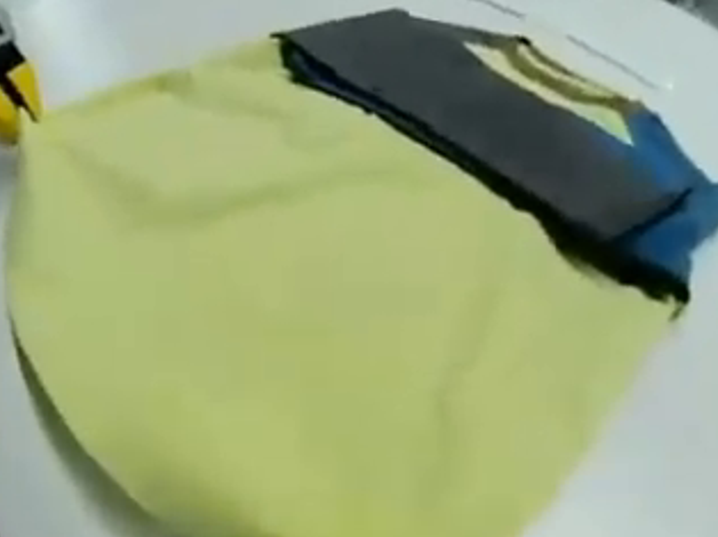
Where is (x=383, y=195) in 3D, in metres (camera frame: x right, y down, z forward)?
(0.012, -0.036, 0.239)

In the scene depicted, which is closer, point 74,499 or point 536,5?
point 74,499

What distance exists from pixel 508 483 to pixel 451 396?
0.122 ft

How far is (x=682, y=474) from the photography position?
0.151m

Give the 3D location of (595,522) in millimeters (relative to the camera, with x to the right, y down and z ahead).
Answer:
(86, 85, 139)

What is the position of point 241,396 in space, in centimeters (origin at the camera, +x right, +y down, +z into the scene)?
(-4.1, 4.4, 16.2)

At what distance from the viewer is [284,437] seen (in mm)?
151

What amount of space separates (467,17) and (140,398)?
0.474 m

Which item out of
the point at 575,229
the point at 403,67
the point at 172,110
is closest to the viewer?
the point at 575,229

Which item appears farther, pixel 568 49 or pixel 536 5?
pixel 536 5

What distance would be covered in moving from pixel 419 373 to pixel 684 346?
0.443 feet

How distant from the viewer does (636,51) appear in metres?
0.461

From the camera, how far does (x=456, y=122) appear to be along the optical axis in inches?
11.17

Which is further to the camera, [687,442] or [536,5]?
[536,5]

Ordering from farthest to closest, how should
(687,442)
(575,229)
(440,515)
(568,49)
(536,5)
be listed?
(536,5)
(568,49)
(575,229)
(687,442)
(440,515)

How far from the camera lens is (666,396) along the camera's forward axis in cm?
17.4

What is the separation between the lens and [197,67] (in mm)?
324

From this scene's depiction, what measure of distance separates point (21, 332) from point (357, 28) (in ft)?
1.157

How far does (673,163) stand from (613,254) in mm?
142

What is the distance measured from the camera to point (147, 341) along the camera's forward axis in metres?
0.175

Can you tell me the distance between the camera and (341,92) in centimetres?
30.4

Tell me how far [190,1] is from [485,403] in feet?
1.815

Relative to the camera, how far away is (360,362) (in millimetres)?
176
